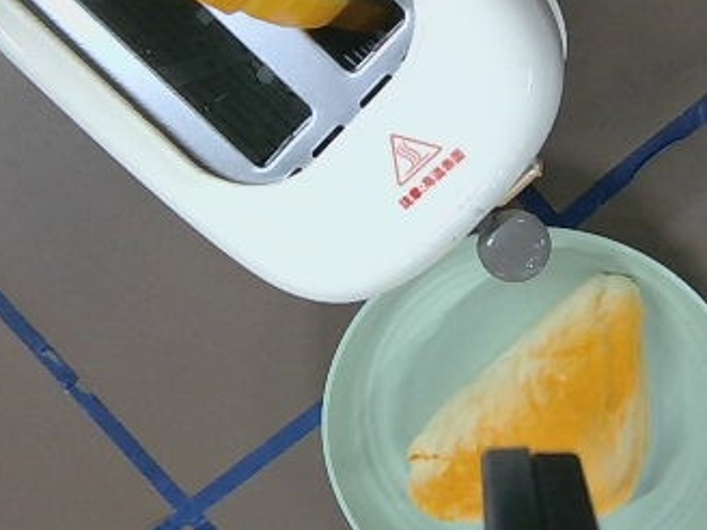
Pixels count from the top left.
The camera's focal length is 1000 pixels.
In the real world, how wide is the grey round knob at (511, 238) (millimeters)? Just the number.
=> 24
